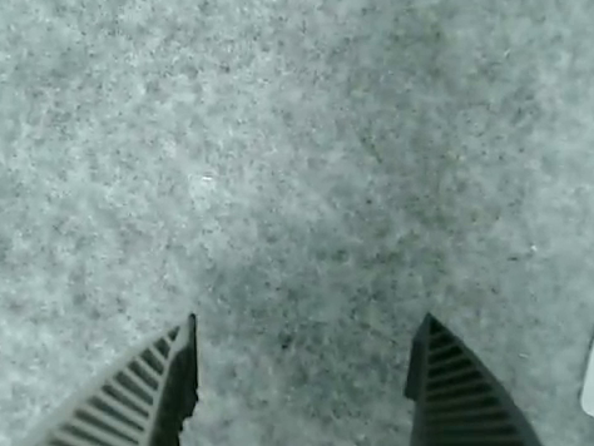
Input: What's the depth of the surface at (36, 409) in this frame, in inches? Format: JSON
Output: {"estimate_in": 5.6}
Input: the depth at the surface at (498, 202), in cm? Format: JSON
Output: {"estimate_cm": 16.9}
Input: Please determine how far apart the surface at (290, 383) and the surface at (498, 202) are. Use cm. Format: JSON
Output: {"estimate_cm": 8.0}
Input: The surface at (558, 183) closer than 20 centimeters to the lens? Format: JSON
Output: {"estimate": true}
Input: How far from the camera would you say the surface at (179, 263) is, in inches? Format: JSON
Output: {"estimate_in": 6.0}
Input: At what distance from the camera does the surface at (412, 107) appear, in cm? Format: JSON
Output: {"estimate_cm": 16.7}
